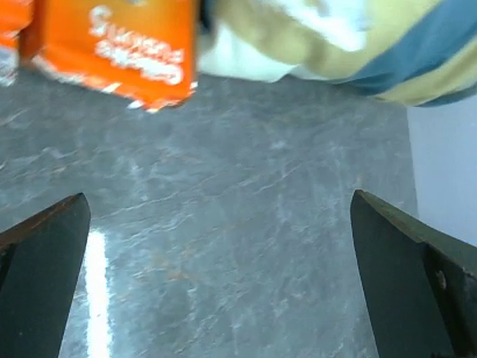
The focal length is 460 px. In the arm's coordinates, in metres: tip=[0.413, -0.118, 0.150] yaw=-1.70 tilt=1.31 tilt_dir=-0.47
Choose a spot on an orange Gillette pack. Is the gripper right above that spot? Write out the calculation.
Orange Gillette pack: pixel (113, 29)
Spot straight below the gripper: (12, 230)
Gap right in the picture ≈ 0.020 m
Gap up in the picture ≈ 0.109 m
Picture right, in the arm's axes = (cos(yaw), sin(yaw)) = (cos(-1.70), sin(-1.70)) = (-0.129, -0.992)
Picture up, in the arm's axes = (-sin(yaw), cos(yaw)) = (0.992, -0.129)
Move = gap right × picture right + gap up × picture up = 0.020 × (-0.129, -0.992) + 0.109 × (0.992, -0.129) = (0.106, -0.034) m
Goal = tip + move = (0.413, -0.118) + (0.106, -0.034) = (0.519, -0.152) m
Distance to move = √(0.106² + (-0.034)²) = 0.111 m
Lined up (within 0.02 m)? 0.111 ≥ 0.02, so no
